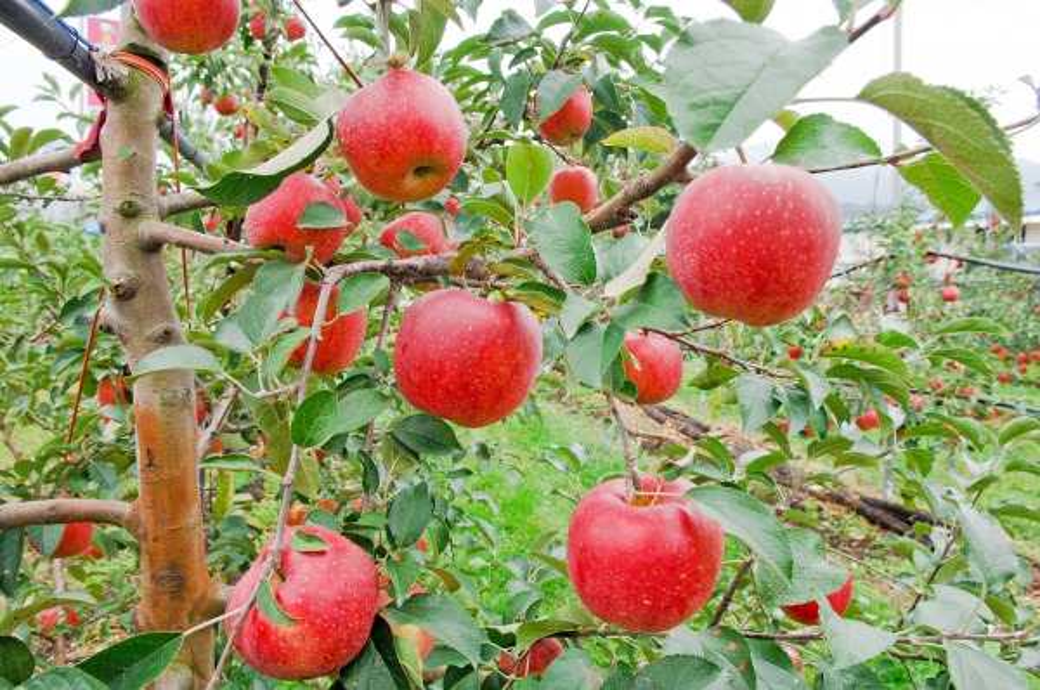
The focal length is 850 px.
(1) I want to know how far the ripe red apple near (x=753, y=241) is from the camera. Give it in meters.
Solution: 0.458 meters
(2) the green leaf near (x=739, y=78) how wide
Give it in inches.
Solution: 1.8 inches
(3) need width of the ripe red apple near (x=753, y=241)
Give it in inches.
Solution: 3.5 inches
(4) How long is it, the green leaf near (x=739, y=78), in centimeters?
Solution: 7.7 centimeters
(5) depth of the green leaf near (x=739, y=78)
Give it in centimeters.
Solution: 34.1 centimeters
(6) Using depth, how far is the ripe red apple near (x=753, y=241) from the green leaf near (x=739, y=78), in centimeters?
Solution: 13.3 centimeters
